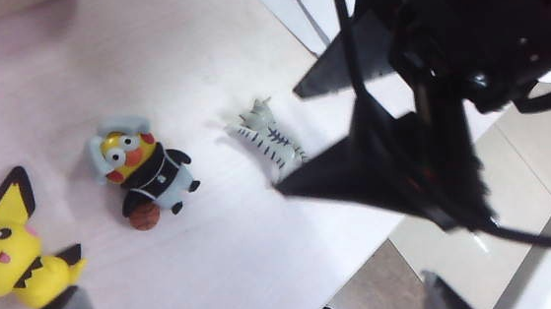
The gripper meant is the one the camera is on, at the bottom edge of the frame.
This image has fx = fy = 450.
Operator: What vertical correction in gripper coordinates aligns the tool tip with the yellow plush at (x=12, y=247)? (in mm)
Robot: The TCP, moving up or down in the gripper's frame to center on the yellow plush at (x=12, y=247), needs to go 70 mm down.
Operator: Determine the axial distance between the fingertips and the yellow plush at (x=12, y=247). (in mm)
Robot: About 81 mm along the axis.
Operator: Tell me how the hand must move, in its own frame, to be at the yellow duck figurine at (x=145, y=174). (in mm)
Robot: Shift 72 mm left, 63 mm down and 127 mm forward.
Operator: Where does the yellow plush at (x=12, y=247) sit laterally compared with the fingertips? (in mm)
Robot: I'd say 118 mm left.
